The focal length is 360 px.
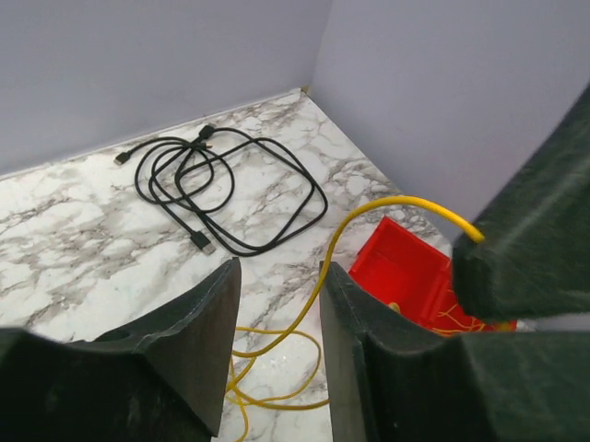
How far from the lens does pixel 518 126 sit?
1.769ft

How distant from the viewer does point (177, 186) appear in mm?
600

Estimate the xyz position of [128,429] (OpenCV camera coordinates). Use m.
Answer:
(-0.029, 0.035, 0.062)

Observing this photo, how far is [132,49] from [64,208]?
26.2 centimetres

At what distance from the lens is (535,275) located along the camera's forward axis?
6.4 centimetres

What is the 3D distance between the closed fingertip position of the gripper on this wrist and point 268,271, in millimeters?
418

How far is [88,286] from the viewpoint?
49.0 centimetres

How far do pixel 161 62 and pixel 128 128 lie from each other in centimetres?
13.4

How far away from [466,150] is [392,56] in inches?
8.63

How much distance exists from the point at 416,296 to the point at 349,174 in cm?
27.6

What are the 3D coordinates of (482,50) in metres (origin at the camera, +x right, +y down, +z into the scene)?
(0.278, -0.264, 0.537)

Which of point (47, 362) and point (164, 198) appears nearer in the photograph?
point (47, 362)

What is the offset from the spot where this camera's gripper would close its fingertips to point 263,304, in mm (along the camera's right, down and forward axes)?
(-44, 97, 382)

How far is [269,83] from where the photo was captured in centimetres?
77.1

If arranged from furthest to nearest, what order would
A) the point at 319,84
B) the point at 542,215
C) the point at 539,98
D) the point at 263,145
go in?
the point at 319,84 → the point at 263,145 → the point at 539,98 → the point at 542,215

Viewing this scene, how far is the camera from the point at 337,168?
2.359 ft

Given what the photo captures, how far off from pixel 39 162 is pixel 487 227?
0.690 meters

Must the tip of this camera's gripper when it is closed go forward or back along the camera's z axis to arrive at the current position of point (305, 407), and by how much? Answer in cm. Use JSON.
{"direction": "forward", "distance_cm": 31.6}

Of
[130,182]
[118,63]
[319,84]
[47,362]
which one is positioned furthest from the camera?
[319,84]

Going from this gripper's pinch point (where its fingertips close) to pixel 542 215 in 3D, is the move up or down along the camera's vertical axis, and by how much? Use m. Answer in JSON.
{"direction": "up", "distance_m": 0.021}

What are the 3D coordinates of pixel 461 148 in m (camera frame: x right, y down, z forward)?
(0.286, -0.134, 0.626)

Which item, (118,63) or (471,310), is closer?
(471,310)

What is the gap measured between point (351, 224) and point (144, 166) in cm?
37.5

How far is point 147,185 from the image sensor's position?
1.963 feet

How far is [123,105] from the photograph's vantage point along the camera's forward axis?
0.598m

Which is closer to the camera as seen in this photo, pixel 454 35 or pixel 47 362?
pixel 47 362

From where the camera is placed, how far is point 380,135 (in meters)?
0.754
